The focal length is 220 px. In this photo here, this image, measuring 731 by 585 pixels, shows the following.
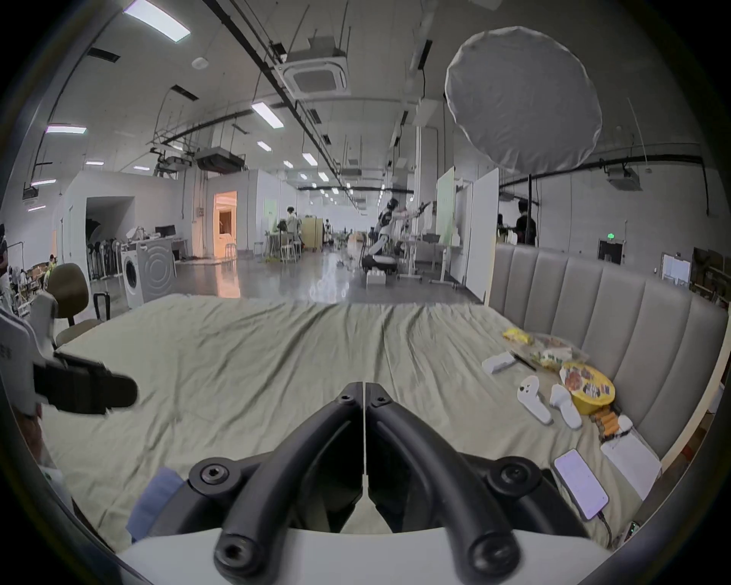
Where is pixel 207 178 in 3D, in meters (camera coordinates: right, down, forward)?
(-5.715, -4.154, 5.724)

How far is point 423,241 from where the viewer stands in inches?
152.66

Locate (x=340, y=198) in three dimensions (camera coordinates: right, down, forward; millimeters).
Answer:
(-858, -3232, 6911)

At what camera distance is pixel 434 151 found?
16.815 feet

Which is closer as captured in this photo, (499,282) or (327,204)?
(499,282)

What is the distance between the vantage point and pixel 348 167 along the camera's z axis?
7.040 m

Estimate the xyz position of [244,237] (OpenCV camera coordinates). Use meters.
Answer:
(-4.065, -1.849, 6.396)

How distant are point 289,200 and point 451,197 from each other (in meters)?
5.697

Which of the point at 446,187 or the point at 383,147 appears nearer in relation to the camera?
the point at 446,187

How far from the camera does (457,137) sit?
5.298 meters

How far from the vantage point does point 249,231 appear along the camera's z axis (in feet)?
20.864

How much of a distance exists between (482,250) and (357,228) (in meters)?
4.944

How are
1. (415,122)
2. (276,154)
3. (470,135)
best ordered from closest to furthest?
1. (470,135)
2. (415,122)
3. (276,154)

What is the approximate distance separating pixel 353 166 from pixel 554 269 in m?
7.941

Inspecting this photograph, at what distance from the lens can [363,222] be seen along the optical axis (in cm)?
698.3

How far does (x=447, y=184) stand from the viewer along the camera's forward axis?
3.601 meters

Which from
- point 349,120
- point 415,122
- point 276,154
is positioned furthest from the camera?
point 276,154

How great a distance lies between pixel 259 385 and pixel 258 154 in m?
8.411

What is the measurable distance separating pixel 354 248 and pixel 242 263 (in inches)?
134.78

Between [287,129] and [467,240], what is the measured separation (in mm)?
6417

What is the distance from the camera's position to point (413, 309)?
100.0 cm

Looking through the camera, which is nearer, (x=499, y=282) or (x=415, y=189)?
(x=499, y=282)

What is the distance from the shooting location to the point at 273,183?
22.306 ft
